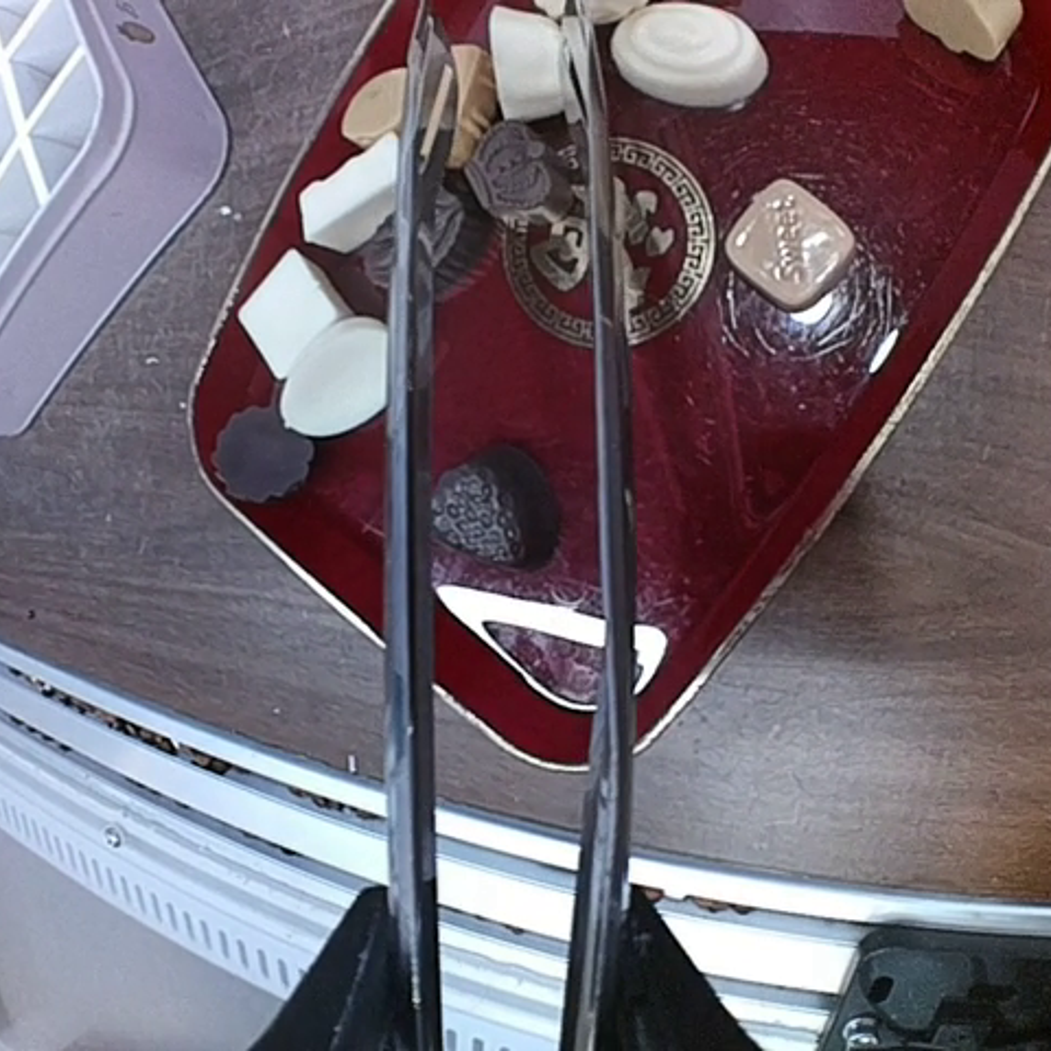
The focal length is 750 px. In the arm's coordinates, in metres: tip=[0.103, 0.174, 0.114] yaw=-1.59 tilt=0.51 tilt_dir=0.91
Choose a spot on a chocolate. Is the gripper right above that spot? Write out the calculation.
Chocolate: pixel (495, 513)
Spot straight below the gripper: (652, 707)
Offset right in the image ≈ -0.040 m
Offset up in the image ≈ 0.045 m
Image right, in the arm's axes = (cos(yaw), sin(yaw)) = (cos(-1.59), sin(-1.59)) = (-0.019, -1.000)
Image up, in the arm's axes = (-sin(yaw), cos(yaw)) = (1.000, -0.019)
Move = offset right × image right + offset up × image up = -0.040 × (-0.019, -1.000) + 0.045 × (1.000, -0.019) = (0.046, 0.039) m
Goal = tip + move = (0.103, 0.174) + (0.046, 0.039) = (0.149, 0.213) m
Length of the move = √(0.046² + 0.039²) = 0.060 m
Lined up (within 0.02 m)? 0.060 ≥ 0.02, so no
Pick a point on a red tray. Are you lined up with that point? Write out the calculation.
Red tray: pixel (765, 406)
Spot straight below the gripper: (652, 707)
Offset right in the image ≈ 0.023 m
Offset up in the image ≈ 0.071 m
Image right, in the arm's axes = (cos(yaw), sin(yaw)) = (cos(-1.59), sin(-1.59)) = (-0.019, -1.000)
Image up, in the arm's axes = (-sin(yaw), cos(yaw)) = (1.000, -0.019)
Move = offset right × image right + offset up × image up = 0.023 × (-0.019, -1.000) + 0.071 × (1.000, -0.019) = (0.071, -0.024) m
Goal = tip + move = (0.103, 0.174) + (0.071, -0.024) = (0.174, 0.150) m
Length of the move = √(0.071² + (-0.024)²) = 0.075 m
Lined up (within 0.02 m)? 0.075 ≥ 0.02, so no
